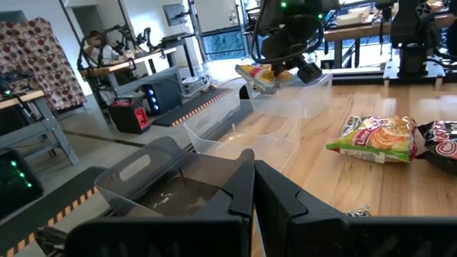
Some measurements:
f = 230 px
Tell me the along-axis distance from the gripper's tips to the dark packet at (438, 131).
8 inches

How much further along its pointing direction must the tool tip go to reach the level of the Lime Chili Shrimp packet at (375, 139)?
9 inches

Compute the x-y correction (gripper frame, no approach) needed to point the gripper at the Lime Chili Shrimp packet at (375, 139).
right: 8 inches, down: 3 inches

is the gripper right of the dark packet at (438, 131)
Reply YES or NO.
NO

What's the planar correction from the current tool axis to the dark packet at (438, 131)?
right: 11 inches, down: 2 inches

